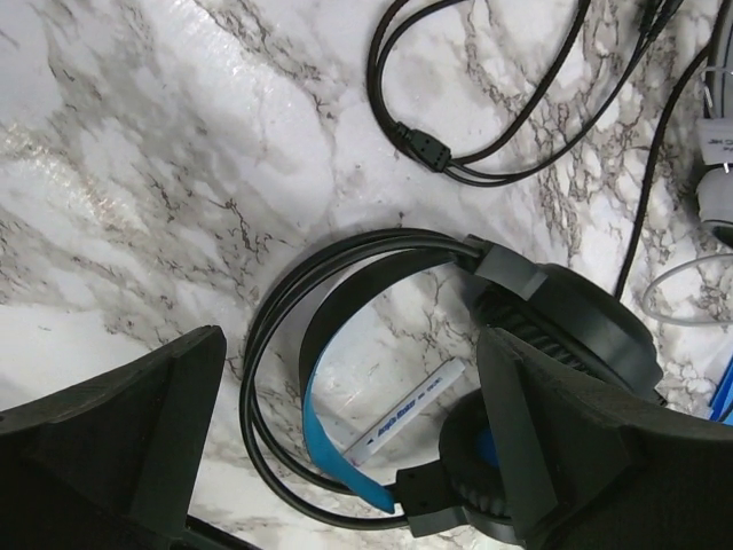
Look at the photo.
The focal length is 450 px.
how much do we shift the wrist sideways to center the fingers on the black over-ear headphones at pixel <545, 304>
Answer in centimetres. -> right 9.6
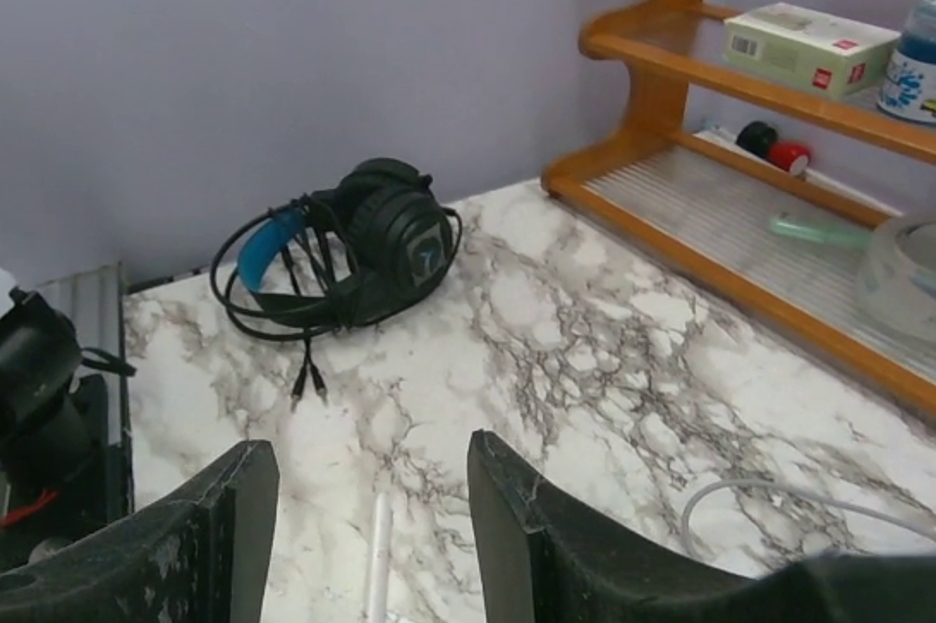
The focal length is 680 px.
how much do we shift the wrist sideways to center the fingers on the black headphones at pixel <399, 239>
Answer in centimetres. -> right 1.4
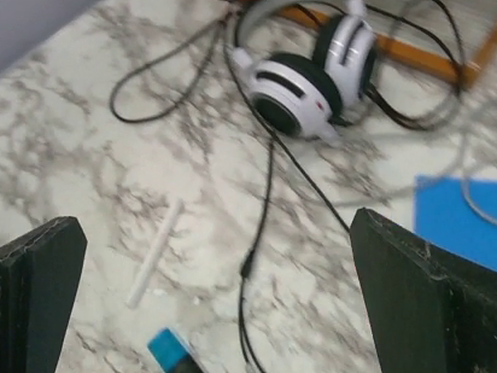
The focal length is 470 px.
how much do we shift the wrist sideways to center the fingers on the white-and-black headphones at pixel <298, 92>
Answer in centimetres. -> right 7.2
